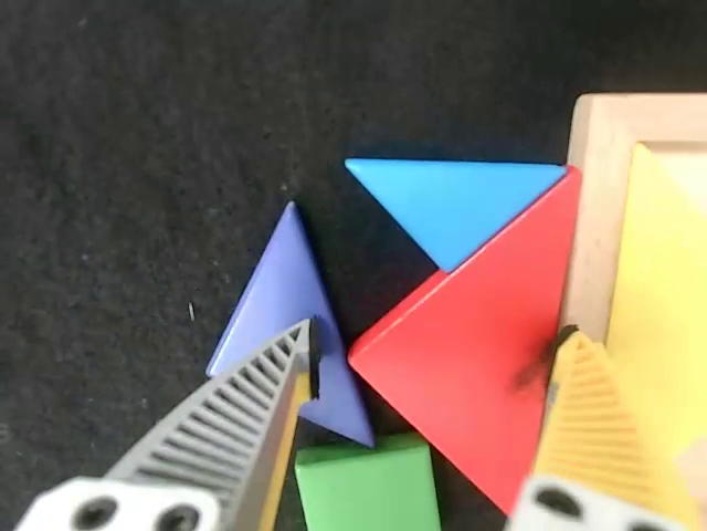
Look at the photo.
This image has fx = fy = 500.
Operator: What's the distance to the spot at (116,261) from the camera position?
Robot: 12.1 centimetres
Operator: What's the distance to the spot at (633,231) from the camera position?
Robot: 11.2 centimetres
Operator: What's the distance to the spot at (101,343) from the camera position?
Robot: 12.8 centimetres
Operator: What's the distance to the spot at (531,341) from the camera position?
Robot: 11.9 centimetres
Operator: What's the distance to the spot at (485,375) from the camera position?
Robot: 12.1 centimetres
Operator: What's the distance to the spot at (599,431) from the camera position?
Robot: 8.7 centimetres
